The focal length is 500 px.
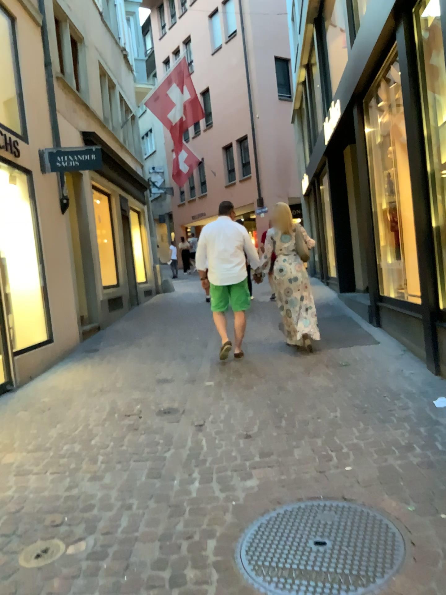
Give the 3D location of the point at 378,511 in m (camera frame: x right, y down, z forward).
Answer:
(0.72, 1.02, 2.30)

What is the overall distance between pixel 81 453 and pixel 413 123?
3614 mm

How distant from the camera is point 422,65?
4109mm

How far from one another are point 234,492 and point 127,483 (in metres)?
0.66

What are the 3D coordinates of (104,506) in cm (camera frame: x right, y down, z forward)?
(-62, 114, 264)

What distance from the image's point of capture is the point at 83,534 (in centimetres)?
240

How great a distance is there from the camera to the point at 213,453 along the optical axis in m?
3.17

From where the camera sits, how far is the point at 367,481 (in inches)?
101

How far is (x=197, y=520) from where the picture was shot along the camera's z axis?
242 cm

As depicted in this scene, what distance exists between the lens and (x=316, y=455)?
2.94 metres

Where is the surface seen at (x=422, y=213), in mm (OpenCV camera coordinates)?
(1634, -627, 4055)

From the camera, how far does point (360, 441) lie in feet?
9.99

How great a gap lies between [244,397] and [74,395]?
5.38 ft

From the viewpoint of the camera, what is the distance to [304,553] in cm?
208

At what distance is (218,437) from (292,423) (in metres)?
0.53

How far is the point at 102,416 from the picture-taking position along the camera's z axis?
13.3 ft
